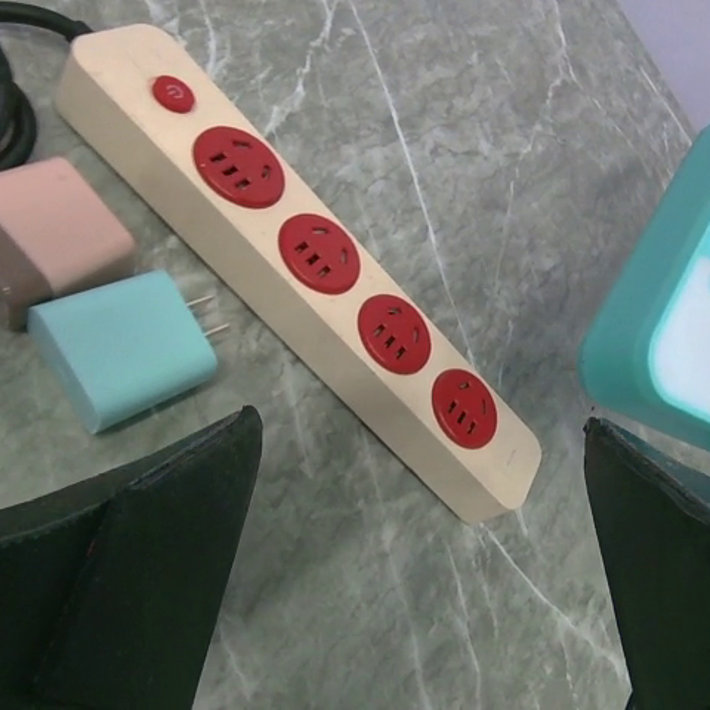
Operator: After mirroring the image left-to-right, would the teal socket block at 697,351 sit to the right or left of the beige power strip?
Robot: Left.
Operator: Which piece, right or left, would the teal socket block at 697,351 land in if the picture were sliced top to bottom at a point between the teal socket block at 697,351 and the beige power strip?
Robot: Right.
